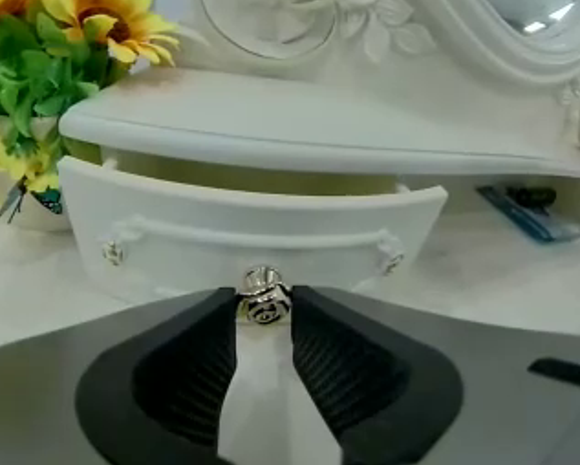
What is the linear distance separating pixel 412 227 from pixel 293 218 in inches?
2.33

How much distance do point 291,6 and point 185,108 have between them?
126 mm

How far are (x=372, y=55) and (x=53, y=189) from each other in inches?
9.78

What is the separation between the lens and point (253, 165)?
105mm

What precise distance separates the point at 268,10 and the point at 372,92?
11.6 centimetres

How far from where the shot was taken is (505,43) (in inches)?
7.63

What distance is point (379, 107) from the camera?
18.1 centimetres

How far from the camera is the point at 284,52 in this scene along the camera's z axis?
0.19m

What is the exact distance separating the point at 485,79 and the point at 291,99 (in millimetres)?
223

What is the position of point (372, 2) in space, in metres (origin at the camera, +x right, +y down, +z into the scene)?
(0.073, -0.181, 0.171)

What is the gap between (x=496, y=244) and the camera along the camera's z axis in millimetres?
241

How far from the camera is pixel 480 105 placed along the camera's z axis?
9.61 inches

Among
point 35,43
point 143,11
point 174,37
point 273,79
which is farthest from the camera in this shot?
point 273,79

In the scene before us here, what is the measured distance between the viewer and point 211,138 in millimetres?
99

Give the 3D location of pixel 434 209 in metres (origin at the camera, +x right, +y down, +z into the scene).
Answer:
(0.069, -0.008, 0.126)

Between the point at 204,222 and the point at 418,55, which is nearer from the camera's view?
the point at 204,222

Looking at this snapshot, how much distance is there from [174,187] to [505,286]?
245 mm

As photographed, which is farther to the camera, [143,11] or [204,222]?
[143,11]

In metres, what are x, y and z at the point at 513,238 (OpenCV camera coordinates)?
(0.226, 0.018, 0.250)

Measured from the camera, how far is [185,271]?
115mm

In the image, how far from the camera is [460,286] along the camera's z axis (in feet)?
0.64

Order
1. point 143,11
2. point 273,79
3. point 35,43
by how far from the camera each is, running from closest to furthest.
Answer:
point 35,43 → point 143,11 → point 273,79
